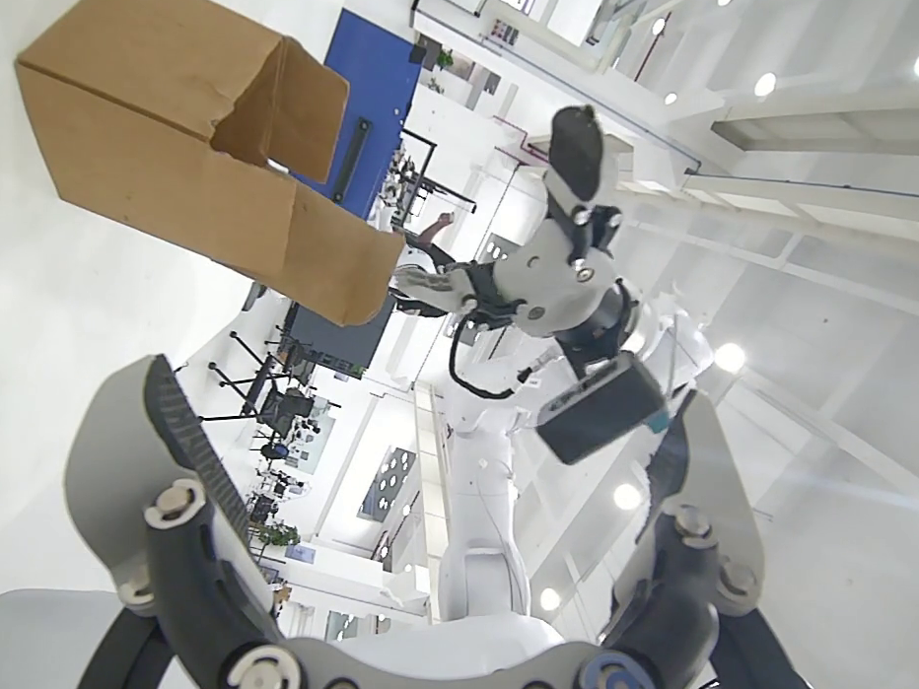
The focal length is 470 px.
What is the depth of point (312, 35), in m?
0.545
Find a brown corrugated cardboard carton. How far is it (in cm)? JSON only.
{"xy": [162, 102], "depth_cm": 18.5}
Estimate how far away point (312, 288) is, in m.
0.257
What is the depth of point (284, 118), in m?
0.283
